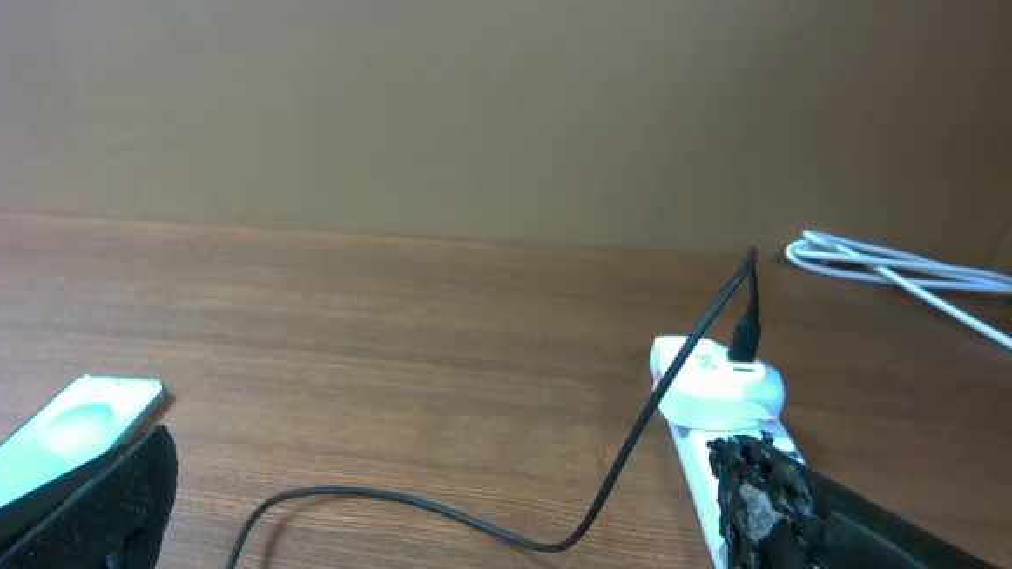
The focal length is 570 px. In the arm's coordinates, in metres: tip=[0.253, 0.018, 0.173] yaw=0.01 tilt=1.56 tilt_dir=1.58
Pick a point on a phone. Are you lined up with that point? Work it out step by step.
Phone: pixel (89, 418)
Spot straight below the gripper: below the picture
Error right in the picture ≈ -0.221 m
Error up in the picture ≈ 0.200 m
Picture right, in the arm's axes = (cos(yaw), sin(yaw)) = (cos(0.01), sin(0.01)) = (1.000, 0.010)
Picture up, in the arm's axes = (-sin(yaw), cos(yaw)) = (-0.010, 1.000)
Move = error right × picture right + error up × picture up = -0.221 × (1.000, 0.010) + 0.200 × (-0.010, 1.000) = (-0.223, 0.198) m
New position = tip + move = (0.253, 0.018) + (-0.223, 0.198) = (0.030, 0.216) m
Distance to move = √((-0.223)² + 0.198²) = 0.298 m
Lined up (within 0.02 m)? 0.298 ≥ 0.02, so no
